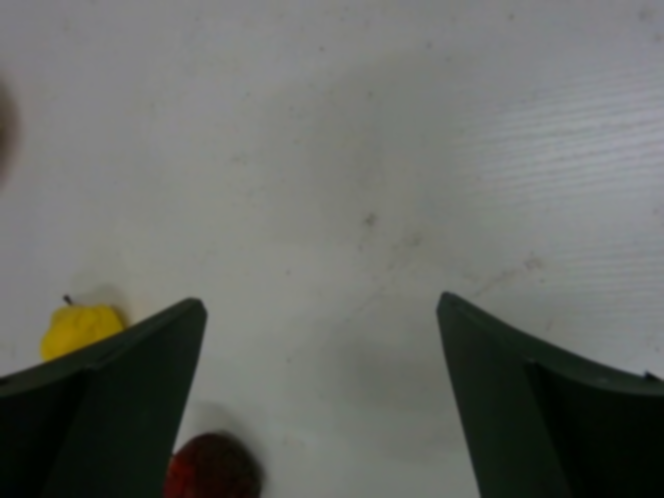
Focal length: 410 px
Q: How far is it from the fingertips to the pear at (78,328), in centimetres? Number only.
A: 27
